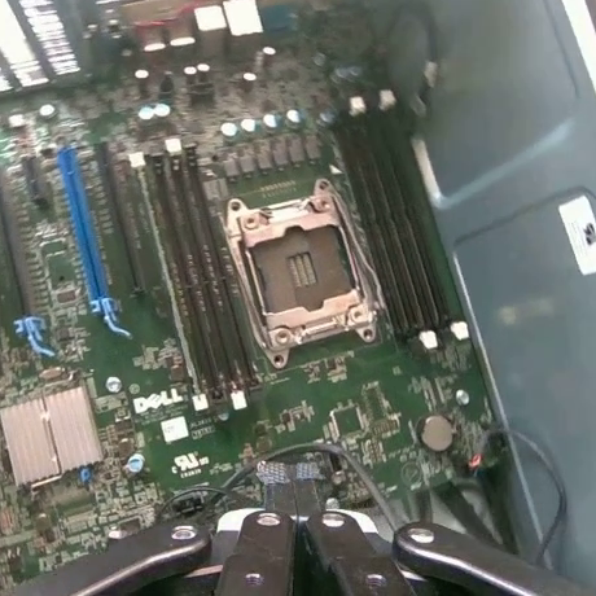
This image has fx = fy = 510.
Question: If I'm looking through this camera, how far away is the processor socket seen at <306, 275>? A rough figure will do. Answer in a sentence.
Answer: Looking through the camera, the processor socket seen at <306, 275> is about 30 cm away.

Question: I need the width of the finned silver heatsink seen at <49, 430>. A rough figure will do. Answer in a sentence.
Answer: Measured across, the finned silver heatsink seen at <49, 430> comes to 4 cm.

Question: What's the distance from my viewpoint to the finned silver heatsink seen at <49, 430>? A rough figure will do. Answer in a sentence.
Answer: Relative to the camera, the finned silver heatsink seen at <49, 430> sits at a depth of 27 cm.

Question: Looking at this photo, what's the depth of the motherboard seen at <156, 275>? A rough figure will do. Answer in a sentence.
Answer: The motherboard seen at <156, 275> lies at roughly 29 cm from the camera.

